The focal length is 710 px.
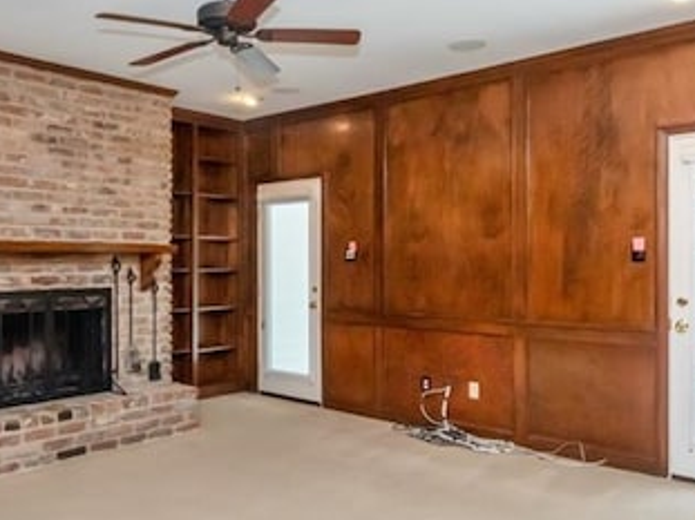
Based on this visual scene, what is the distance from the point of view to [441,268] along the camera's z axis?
222 inches

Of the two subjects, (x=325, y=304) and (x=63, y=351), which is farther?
(x=325, y=304)

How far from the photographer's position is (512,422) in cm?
522

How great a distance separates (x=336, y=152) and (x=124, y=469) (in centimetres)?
330

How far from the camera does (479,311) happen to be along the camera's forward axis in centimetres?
542

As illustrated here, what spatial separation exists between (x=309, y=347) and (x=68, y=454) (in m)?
2.55

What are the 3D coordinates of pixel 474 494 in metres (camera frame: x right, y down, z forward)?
(0.72, 1.35, 4.09)

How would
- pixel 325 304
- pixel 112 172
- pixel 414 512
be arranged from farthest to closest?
pixel 325 304
pixel 112 172
pixel 414 512

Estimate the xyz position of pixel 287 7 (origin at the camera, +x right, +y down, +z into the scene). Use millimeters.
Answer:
(-346, -1396, 4009)

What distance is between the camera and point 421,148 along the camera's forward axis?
5.79 m

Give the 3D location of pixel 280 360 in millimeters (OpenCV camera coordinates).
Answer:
(-668, 989, 6887)

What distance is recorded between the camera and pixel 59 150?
16.6ft

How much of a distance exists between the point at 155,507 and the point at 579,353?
115 inches

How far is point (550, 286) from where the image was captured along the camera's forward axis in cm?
503

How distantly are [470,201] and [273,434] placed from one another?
7.62 ft

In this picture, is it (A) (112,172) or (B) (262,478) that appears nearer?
(B) (262,478)

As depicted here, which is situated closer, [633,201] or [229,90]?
[633,201]

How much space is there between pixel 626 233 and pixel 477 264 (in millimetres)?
1119

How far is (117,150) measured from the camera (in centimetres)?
544

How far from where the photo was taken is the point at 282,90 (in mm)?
5913

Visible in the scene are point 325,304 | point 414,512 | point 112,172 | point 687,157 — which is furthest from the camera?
point 325,304

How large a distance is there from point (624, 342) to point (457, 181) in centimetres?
171

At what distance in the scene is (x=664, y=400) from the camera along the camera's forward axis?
4515mm
